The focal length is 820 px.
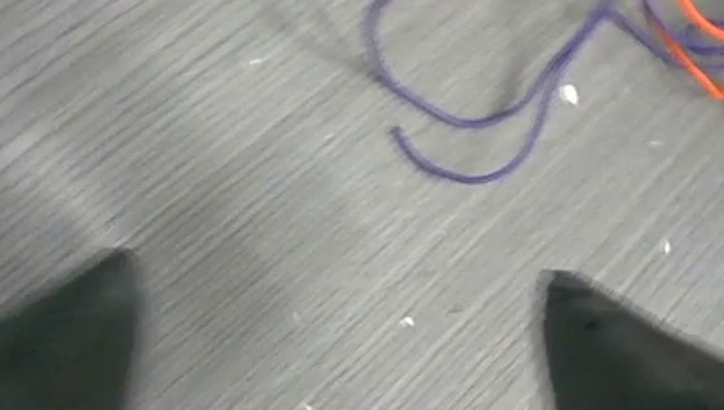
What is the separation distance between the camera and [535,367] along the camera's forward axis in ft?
0.780

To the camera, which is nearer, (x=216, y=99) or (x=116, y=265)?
(x=116, y=265)

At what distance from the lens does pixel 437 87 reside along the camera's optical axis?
215 millimetres

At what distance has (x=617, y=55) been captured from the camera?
0.242 m

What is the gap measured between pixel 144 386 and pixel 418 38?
0.109 metres

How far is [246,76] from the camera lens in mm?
190

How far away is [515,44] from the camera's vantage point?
0.225 meters

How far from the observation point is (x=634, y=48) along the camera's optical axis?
245 millimetres

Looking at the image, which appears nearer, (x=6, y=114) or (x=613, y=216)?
(x=6, y=114)

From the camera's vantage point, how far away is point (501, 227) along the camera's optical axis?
8.97 inches

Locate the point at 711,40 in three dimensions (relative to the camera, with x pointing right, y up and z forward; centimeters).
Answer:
(11.2, 5.3, 26.1)

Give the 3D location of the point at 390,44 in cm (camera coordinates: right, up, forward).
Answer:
(0.7, 4.1, 20.7)

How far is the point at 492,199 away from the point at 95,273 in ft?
0.408

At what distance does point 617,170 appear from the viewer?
0.246 m

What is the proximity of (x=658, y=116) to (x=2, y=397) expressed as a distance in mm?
215

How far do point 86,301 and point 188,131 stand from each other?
75 mm

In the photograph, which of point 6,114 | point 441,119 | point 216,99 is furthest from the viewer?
point 441,119

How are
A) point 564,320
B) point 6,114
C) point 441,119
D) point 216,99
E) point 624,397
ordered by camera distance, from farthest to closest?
point 441,119
point 216,99
point 6,114
point 564,320
point 624,397

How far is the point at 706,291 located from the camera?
0.880 ft

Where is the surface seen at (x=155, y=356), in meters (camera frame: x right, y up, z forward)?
(-0.047, -0.034, 0.186)

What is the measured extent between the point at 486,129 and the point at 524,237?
0.033m
